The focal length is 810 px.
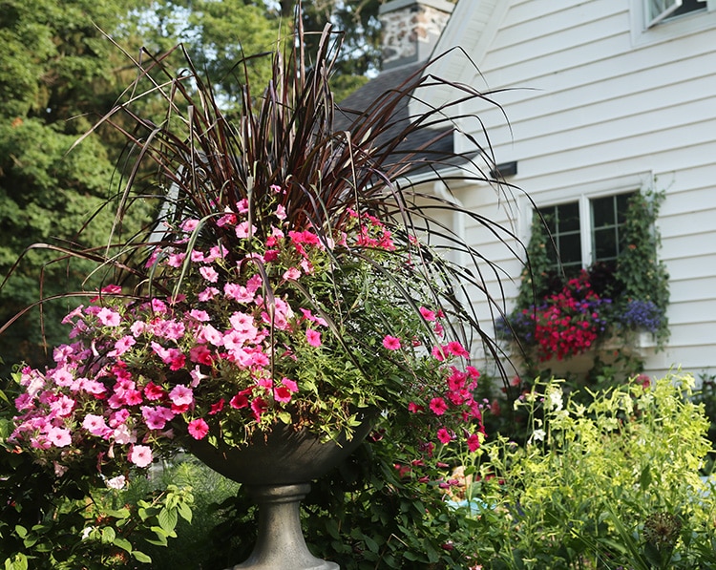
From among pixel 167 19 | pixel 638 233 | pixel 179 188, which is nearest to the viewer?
pixel 179 188

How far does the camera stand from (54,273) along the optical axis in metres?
12.5

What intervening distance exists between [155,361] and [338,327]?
1.51ft

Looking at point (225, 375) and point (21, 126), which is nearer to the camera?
point (225, 375)

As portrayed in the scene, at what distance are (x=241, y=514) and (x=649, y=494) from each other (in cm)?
133

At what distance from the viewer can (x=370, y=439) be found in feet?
8.54

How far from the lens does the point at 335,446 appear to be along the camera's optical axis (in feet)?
6.82

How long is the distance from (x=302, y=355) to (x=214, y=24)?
14.3 m

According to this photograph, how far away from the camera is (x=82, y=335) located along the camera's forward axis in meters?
2.15

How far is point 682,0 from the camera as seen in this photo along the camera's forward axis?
233 inches

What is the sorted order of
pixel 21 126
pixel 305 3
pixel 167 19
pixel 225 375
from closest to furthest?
1. pixel 225 375
2. pixel 21 126
3. pixel 167 19
4. pixel 305 3

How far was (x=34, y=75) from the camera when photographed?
39.4ft

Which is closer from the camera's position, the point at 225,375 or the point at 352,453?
the point at 225,375

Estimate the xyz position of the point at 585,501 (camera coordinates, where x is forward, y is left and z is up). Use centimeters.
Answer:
(247, -69, -66)

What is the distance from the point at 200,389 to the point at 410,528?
910 mm

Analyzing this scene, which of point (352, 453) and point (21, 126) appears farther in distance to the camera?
point (21, 126)

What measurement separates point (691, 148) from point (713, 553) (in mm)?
4391

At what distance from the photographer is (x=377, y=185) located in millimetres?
2381

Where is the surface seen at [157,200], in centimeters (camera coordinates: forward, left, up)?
(256, 63, 27)

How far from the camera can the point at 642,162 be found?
6.12 m

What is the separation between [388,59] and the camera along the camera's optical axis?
10.1m

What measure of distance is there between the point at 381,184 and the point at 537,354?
4360 millimetres

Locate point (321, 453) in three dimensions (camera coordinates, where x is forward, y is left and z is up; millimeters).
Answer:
(2059, 93, -428)
